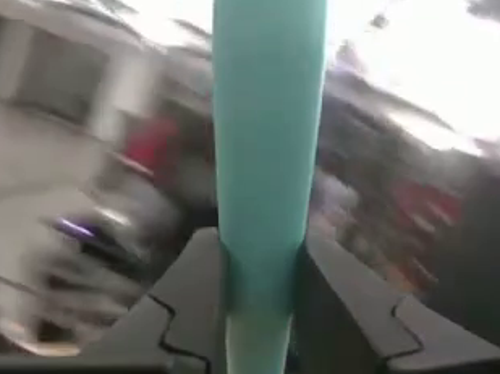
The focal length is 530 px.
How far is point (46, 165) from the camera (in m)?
3.724
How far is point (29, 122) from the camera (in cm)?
371.5
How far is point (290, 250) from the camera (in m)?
0.094
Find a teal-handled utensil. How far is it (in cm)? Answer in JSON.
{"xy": [267, 59], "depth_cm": 7.9}
